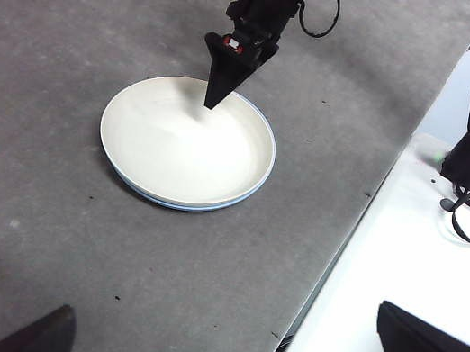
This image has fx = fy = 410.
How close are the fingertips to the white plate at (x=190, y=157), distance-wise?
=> It measures 15.3in.
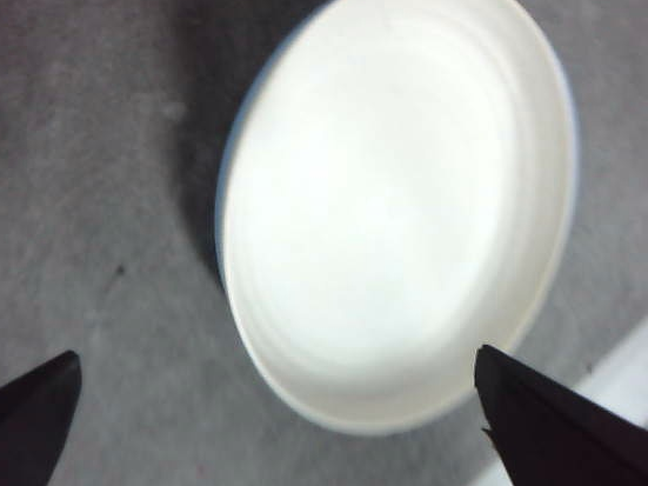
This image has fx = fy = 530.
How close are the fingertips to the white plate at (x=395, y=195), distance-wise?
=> It measures 6.2in.
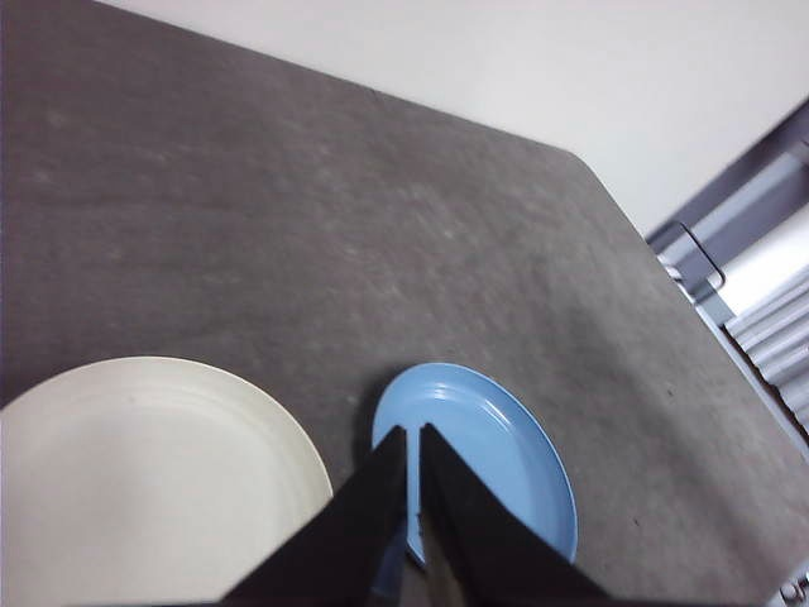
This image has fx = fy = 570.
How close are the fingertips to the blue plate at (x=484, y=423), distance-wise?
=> It measures 16.5in.
